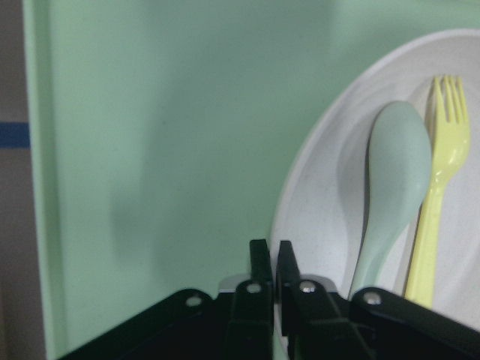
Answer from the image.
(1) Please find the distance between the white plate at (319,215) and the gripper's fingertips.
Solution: 3.2cm
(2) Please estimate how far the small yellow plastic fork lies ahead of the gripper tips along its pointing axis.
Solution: 3.9cm
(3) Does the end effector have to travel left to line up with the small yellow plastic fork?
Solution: no
